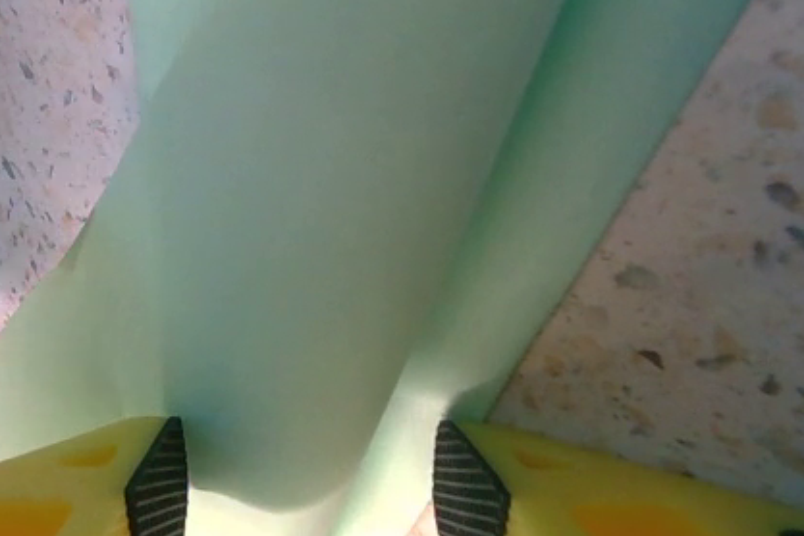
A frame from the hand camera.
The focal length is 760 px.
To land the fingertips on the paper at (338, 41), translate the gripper 0.2 centimeters to the right, 5.1 centimeters up and 0.4 centimeters forward.
